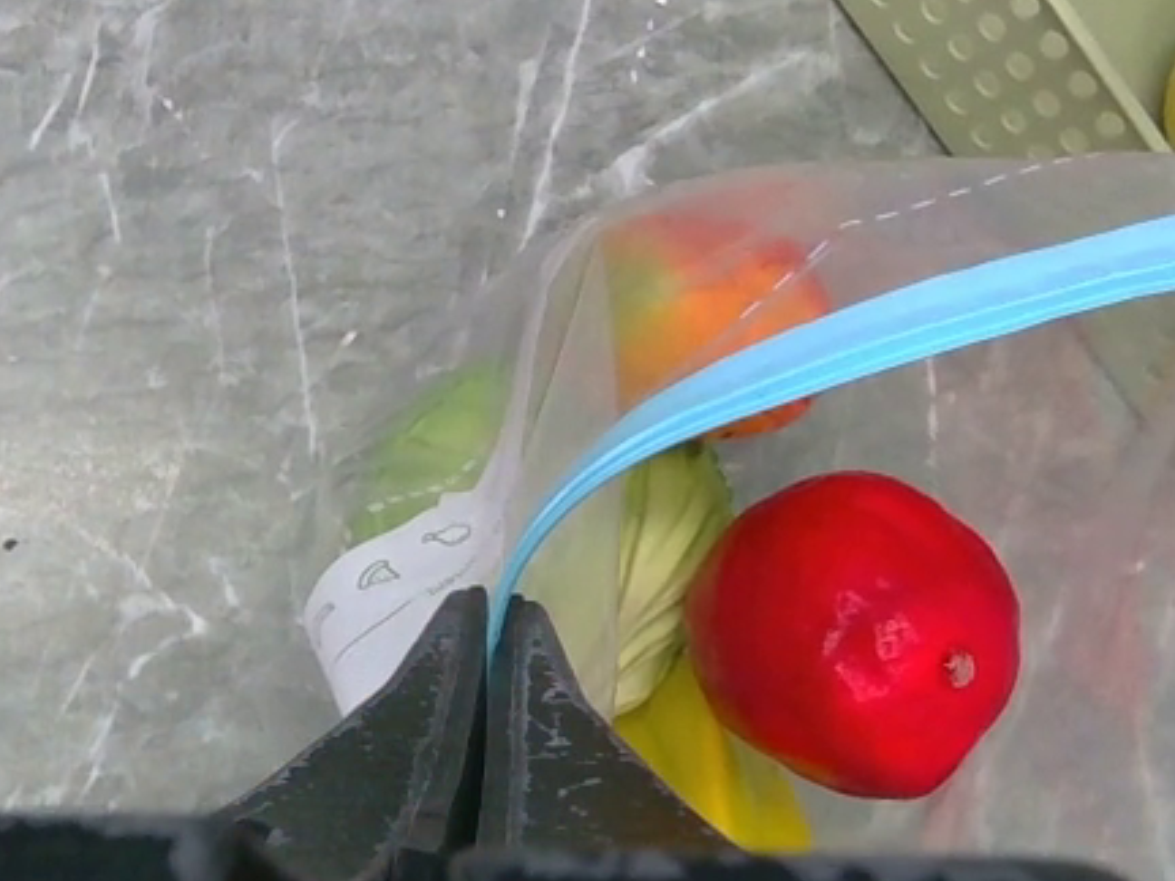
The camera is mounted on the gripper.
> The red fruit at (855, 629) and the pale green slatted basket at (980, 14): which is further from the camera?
pale green slatted basket
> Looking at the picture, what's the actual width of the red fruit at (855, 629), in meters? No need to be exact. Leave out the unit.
0.07
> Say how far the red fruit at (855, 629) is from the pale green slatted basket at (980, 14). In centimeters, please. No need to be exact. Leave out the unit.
22
